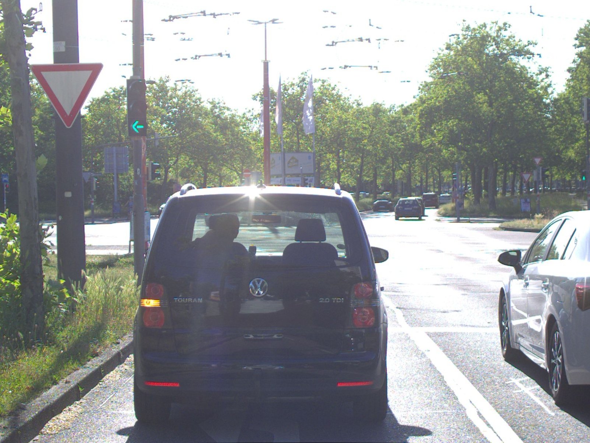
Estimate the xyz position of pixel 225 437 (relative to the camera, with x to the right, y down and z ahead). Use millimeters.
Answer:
(-449, 1386, 8181)

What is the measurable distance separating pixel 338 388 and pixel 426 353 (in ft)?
16.1

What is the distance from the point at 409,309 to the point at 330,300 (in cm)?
1001

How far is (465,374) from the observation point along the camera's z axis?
11178 millimetres

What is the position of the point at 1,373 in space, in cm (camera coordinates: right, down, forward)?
(-210, 108, 903)

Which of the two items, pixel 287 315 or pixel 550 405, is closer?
pixel 287 315

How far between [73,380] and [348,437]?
260 cm

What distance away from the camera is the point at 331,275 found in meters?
8.10

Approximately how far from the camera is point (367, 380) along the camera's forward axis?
794cm

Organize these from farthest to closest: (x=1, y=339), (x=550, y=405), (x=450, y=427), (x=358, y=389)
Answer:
(x=1, y=339) → (x=550, y=405) → (x=450, y=427) → (x=358, y=389)

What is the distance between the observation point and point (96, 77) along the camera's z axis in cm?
1449

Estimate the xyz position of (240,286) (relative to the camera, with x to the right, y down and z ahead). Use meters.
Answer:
(-0.35, 0.41, 8.05)

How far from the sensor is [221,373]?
7.92 metres

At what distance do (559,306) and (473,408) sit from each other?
1035 millimetres

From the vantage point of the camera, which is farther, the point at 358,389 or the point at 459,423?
the point at 459,423

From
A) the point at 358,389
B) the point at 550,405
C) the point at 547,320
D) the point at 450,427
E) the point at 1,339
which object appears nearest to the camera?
the point at 358,389

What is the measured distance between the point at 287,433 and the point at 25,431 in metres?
1.70

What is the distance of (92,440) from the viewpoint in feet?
26.6

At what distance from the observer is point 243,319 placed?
26.4 feet

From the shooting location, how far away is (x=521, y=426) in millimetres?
8622

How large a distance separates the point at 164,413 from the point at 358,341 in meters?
1.38

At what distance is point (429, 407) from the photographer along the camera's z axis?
9.41m

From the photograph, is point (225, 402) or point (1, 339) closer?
point (225, 402)
